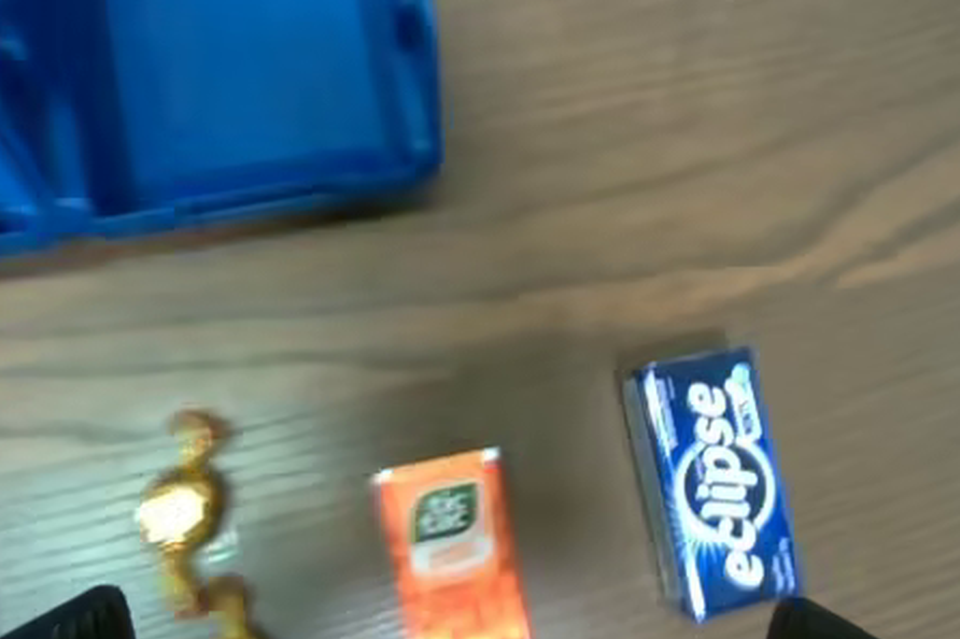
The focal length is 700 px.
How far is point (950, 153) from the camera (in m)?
0.27
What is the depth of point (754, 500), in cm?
21.0
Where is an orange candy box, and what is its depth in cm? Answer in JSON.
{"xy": [455, 560], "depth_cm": 20.4}
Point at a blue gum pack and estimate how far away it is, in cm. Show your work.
Pixel: (713, 487)
Endpoints: (683, 355), (736, 608)
Size in the image = √((736 − 683)² + (608 − 355)²) = 258 px
Actual size ≈ 7.7 cm
Depth = focal length × actual size / size in the image = 700 × 7.7 / 258 = 20.9 cm
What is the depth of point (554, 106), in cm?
24.5
